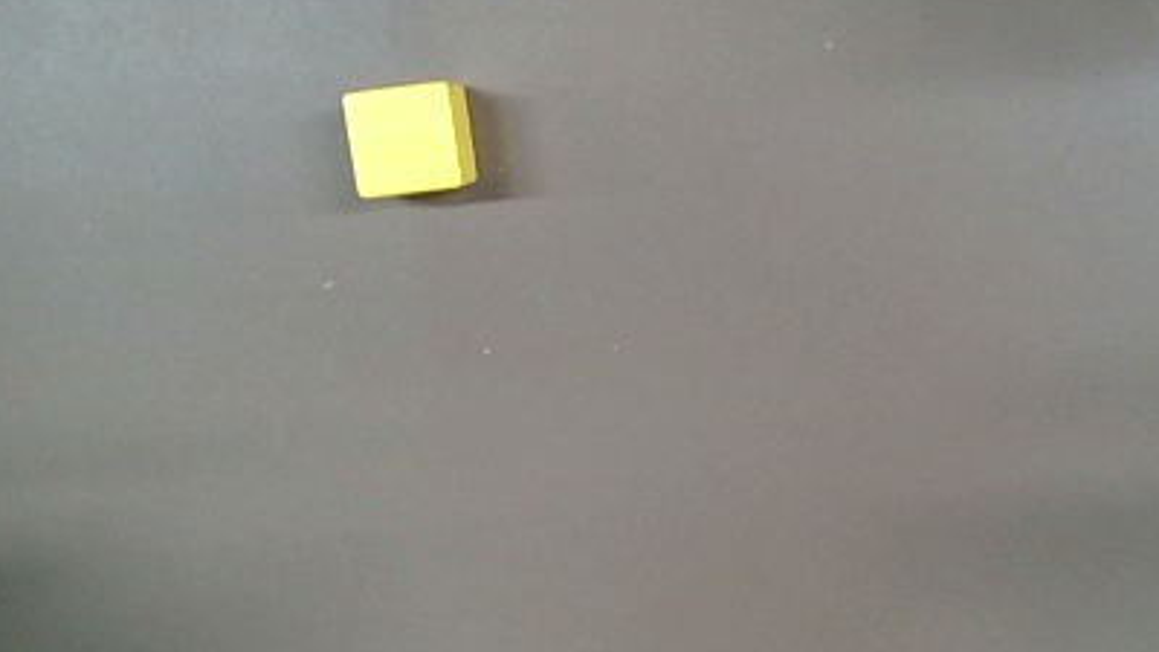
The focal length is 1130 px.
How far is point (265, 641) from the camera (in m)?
0.627
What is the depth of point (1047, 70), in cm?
55.8
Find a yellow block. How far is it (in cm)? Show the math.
Pixel: (407, 143)
Edges: (349, 147), (473, 133)
Apparent size = √((473 - 349)² + (147 - 133)²) = 125 px
True size ≈ 5.8 cm
Depth = focal length × true size / apparent size = 1130 × 5.8 / 125 = 52.4 cm
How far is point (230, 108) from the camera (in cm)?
57.5
